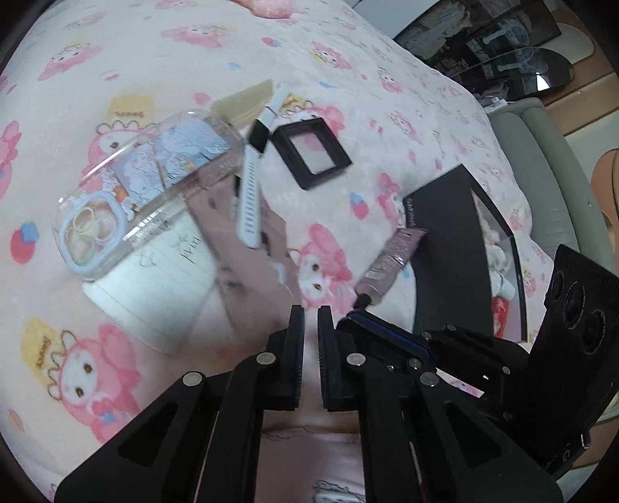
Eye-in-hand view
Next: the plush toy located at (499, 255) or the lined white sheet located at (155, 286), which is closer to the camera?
The lined white sheet.

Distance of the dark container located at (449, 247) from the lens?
Approx. 25.2 cm.

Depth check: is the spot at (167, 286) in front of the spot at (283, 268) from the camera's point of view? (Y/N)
Y.

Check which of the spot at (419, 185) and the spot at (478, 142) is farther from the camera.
The spot at (478, 142).

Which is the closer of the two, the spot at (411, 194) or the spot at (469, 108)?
The spot at (411, 194).

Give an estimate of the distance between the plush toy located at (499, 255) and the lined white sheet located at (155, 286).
Approx. 44.1 cm.

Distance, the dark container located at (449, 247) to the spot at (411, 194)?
Approx. 11.3 cm.

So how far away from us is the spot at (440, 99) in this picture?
Approx. 68.9 cm.

